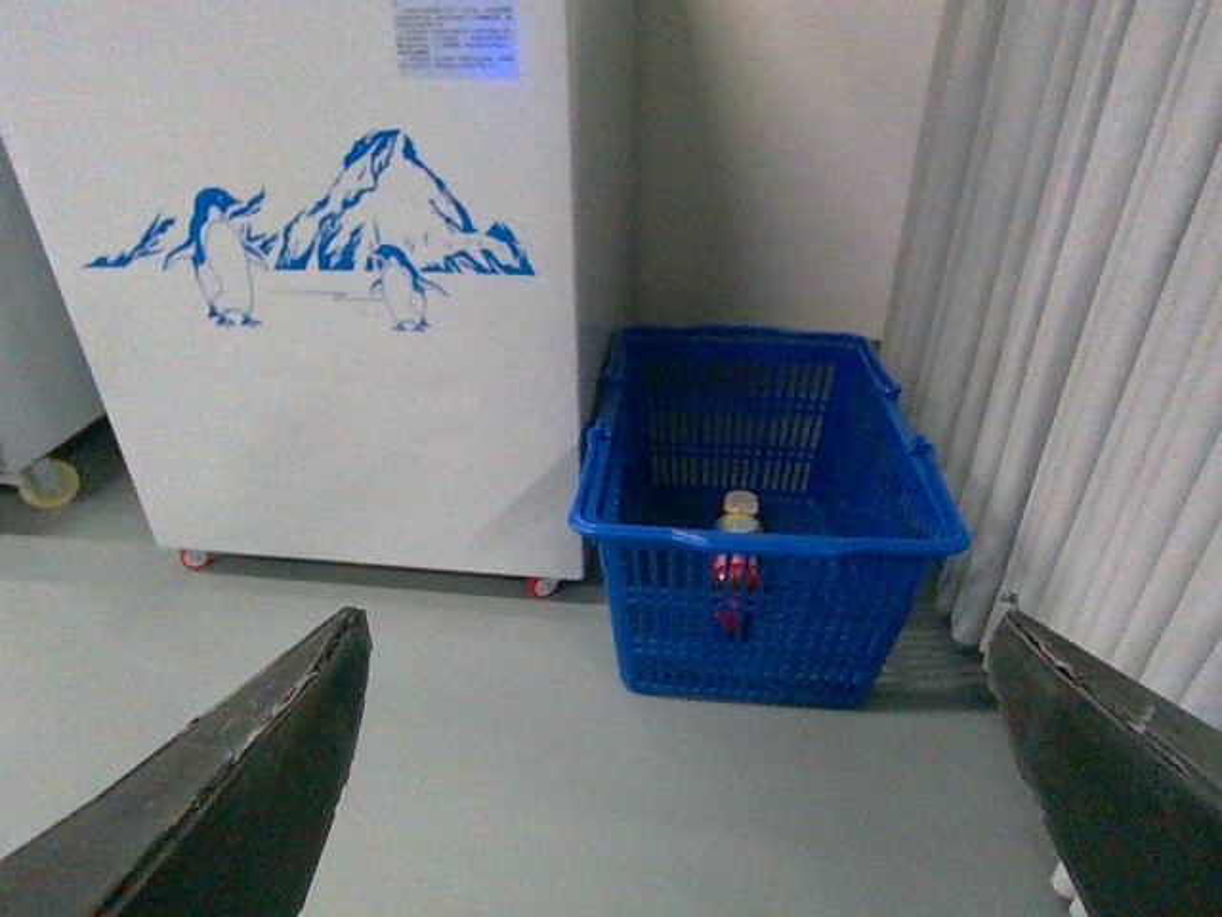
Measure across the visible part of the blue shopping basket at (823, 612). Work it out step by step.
Real span ≈ 33.1 cm
Edge pixels: (576, 501), (966, 532)
Span in pixels = √((966 - 576)² + (532 - 501)²) = 391 px
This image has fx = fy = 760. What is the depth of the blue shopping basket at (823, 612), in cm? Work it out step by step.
Depth = focal length × real span / span in pixels = 760 × 33.1 / 391 = 64.3 cm
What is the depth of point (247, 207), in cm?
68.2
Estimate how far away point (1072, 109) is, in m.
0.616
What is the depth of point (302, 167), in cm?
66.2
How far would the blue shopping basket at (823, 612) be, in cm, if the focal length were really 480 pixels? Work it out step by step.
Depth = focal length × real span / span in pixels = 480 × 33.1 / 391 = 40.6 cm
